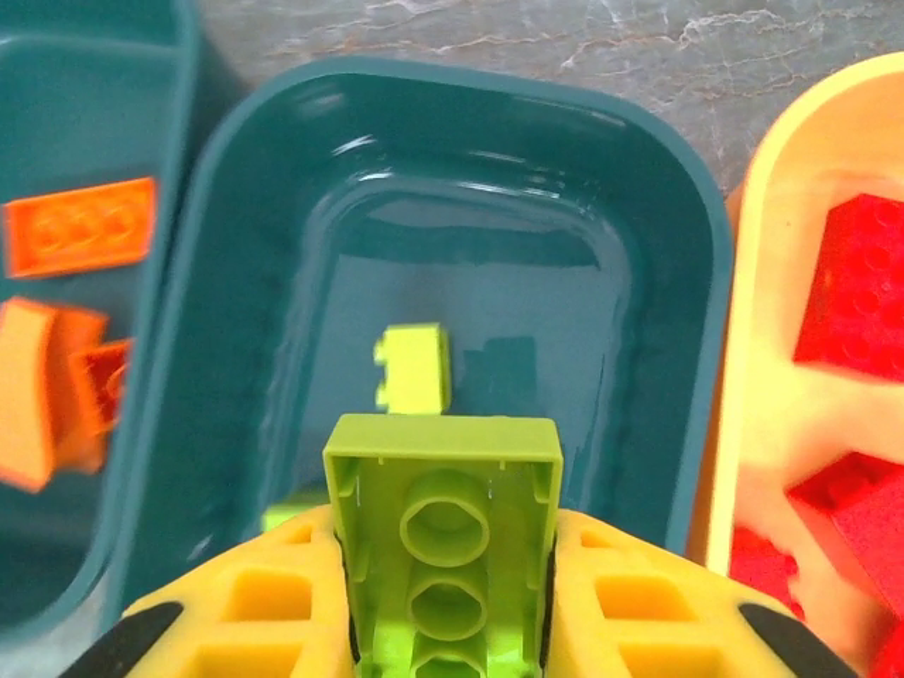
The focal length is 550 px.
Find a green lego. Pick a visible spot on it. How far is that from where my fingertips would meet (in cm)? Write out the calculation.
Where the fingertips would meet: at (460, 542), depth ≈ 9.3 cm
Green lego: at (444, 500), depth ≈ 7.5 cm
Forward = object depth − fingertip depth = 7.5 − 9.3 = -1.8 cm
Right of the fingertips ≈ -0.2 cm
Down from the fingertips ≈ -1.3 cm
Straight-line distance = √(forward² + right² + down²) = √((-1.8)² + (-0.2)² + (-1.3)²) = 2.2 cm
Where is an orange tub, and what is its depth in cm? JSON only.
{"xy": [788, 417], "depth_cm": 21.1}
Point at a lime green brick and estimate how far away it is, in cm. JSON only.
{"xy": [413, 352], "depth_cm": 19.5}
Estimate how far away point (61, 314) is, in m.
0.217
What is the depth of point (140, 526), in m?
0.169
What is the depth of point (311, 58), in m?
0.239
